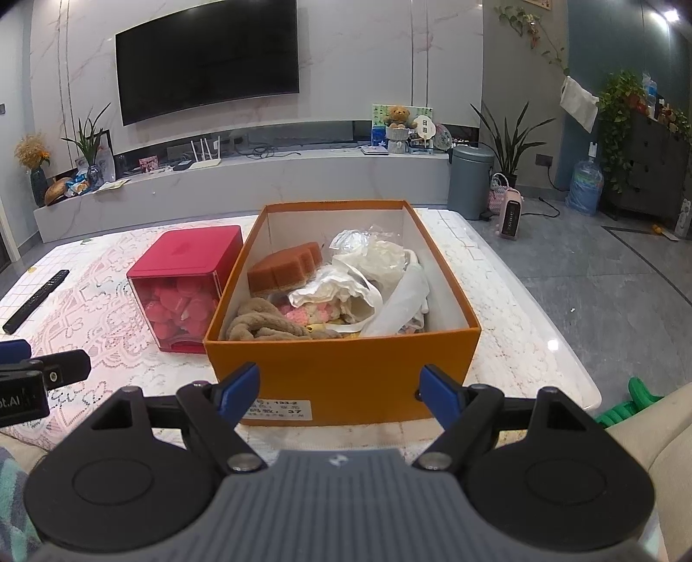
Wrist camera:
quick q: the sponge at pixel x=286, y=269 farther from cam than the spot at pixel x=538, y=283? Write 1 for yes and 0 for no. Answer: 0
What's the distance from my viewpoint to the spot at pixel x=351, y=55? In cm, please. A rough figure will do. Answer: ~153 cm
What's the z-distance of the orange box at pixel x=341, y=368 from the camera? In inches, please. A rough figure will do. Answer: ~9 in
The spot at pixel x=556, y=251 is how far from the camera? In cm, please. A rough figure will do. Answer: ~140 cm
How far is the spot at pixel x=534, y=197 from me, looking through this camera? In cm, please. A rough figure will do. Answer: ~209 cm
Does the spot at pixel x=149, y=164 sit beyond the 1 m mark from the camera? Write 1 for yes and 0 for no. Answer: 1
